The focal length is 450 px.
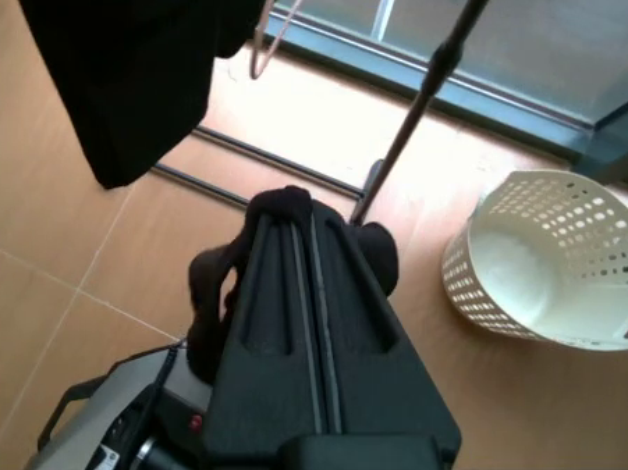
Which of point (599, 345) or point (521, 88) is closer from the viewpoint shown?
point (599, 345)

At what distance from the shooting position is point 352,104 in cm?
142.7

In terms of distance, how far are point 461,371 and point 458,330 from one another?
114 millimetres

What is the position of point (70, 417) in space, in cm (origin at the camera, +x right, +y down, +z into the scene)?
(-59.5, 44.9, 103.2)

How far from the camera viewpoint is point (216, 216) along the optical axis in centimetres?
133.5

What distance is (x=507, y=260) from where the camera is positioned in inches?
51.66

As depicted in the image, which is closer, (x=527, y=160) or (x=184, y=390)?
(x=184, y=390)

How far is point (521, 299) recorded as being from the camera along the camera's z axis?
4.244 feet

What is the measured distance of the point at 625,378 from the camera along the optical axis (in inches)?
50.93

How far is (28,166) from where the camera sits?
1.330m

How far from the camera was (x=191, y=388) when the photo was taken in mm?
983

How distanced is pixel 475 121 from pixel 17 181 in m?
1.430

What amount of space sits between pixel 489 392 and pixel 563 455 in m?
0.231

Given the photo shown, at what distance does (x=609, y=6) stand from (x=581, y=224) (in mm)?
491

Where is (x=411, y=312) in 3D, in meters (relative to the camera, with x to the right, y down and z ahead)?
(0.276, 0.223, 1.322)

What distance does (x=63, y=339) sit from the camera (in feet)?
4.026

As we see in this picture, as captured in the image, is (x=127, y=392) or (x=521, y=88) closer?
(x=127, y=392)

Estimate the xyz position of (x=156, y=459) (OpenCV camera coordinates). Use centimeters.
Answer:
(-35.6, 51.1, 97.8)

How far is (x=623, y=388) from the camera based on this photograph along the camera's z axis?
128.9cm

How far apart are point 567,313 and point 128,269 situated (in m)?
1.195

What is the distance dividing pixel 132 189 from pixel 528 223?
114.3 cm
